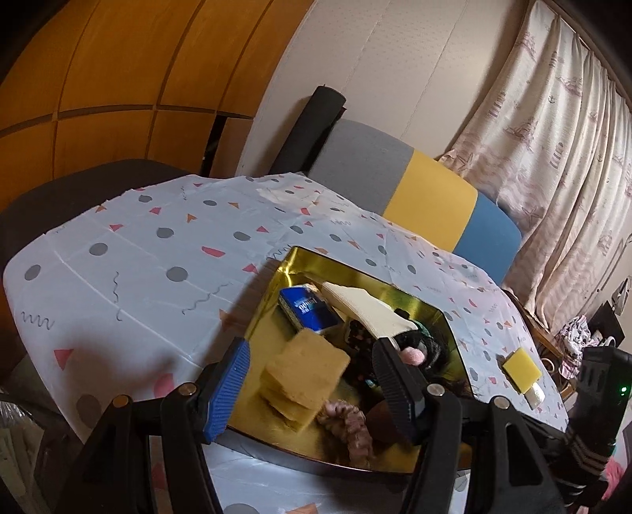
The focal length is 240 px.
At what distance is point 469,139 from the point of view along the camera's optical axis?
0.929m

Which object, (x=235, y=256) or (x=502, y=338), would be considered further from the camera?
(x=502, y=338)

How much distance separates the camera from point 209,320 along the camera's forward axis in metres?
0.251

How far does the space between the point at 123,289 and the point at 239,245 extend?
0.205m

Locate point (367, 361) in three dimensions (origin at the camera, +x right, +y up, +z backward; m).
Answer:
(0.060, -0.090, -0.239)

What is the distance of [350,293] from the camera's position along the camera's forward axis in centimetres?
27.6

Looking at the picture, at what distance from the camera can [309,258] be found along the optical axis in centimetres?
36.4

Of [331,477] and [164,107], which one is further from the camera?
[164,107]

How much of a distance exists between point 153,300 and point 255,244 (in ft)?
0.693

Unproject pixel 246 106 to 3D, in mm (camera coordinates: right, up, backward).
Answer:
(-345, 907, -1042)

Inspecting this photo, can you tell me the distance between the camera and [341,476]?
0.478 ft

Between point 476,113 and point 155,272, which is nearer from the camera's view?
point 155,272

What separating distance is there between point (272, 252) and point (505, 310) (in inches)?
31.58

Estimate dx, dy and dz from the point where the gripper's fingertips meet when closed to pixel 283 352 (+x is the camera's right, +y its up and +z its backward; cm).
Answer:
(-2.4, -3.2, -7.4)

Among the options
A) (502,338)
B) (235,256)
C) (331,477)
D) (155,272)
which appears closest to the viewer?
(331,477)

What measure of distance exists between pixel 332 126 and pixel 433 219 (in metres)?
0.660

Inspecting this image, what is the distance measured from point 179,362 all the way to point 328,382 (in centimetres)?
13.9

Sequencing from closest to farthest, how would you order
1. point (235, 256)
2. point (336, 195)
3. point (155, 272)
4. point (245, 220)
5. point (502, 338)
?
point (155, 272) < point (235, 256) < point (245, 220) < point (502, 338) < point (336, 195)

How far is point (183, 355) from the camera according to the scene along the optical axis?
0.203 meters

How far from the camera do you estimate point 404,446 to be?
7.88 inches

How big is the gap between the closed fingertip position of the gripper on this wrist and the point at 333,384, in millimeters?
90

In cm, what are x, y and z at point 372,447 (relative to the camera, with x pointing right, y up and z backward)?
(6.1, -16.9, -19.1)

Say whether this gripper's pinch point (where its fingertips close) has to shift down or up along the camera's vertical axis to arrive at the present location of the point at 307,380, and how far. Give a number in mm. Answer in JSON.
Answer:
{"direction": "down", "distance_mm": 52}

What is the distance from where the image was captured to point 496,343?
1.691ft

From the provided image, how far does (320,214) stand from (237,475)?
1.967 ft

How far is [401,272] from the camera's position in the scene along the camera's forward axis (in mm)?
585

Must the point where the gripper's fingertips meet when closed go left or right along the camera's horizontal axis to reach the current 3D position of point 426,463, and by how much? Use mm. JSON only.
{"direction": "right", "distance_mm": 31}
